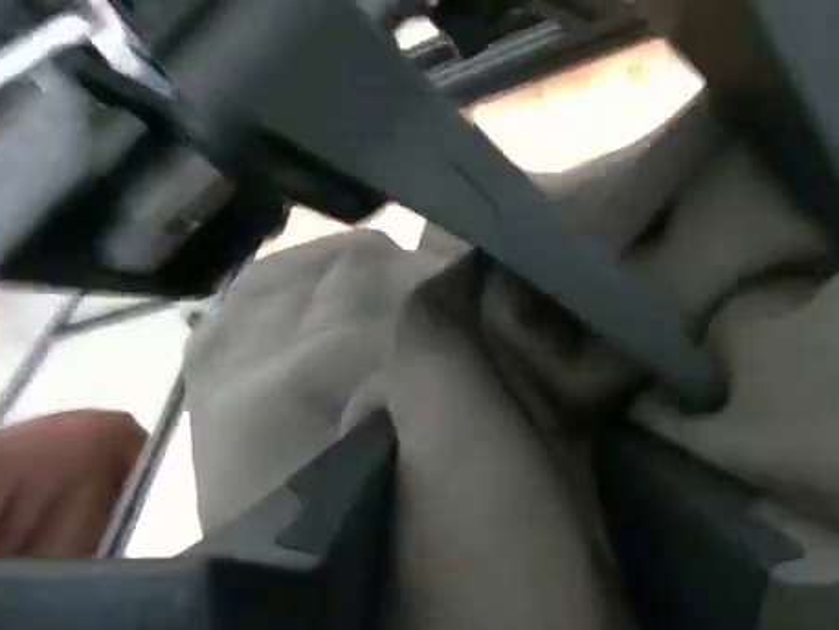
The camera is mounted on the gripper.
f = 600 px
[request] Find the left/right offset of the cloth at (481,441) relative to the tips of the gripper. Use centimeters. Tell me briefly.
[reply] Roughly 0.5 centimeters to the left for the cloth at (481,441).
[request] What distance is the cloth at (481,441) from the camera at, in centimeters? Tell me briefly.
[reply] 8.8 centimeters, roughly.
